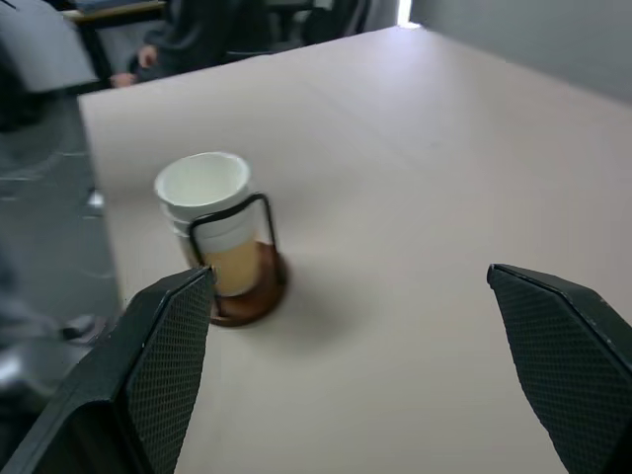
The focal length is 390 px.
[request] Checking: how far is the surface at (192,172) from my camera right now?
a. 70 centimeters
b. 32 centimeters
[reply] b
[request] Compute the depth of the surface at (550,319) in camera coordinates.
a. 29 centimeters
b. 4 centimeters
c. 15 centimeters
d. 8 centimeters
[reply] d
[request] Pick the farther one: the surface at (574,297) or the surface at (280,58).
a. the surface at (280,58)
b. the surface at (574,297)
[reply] a
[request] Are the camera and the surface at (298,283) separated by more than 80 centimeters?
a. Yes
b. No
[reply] b
